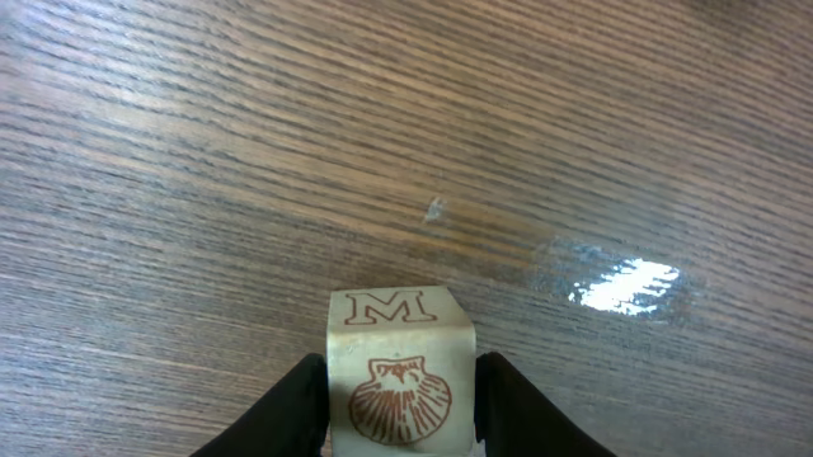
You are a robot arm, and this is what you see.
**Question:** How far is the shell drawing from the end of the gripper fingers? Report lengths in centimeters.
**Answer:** about 1.1 cm

